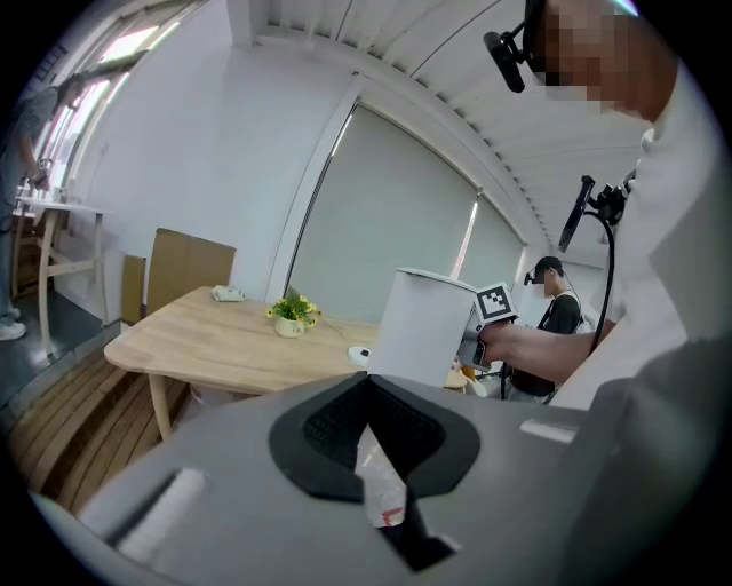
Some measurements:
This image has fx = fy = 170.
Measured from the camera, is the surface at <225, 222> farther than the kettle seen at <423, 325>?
yes
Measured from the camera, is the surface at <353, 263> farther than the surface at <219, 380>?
yes
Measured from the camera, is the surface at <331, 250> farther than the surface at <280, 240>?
yes
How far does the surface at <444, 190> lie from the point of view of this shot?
1626mm
